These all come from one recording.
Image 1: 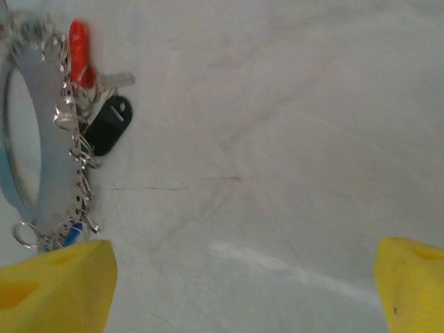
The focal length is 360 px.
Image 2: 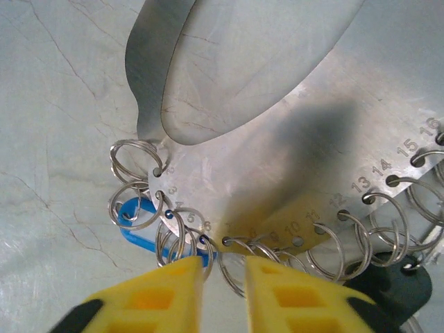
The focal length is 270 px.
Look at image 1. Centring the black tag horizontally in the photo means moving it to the right.
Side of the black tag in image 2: right.
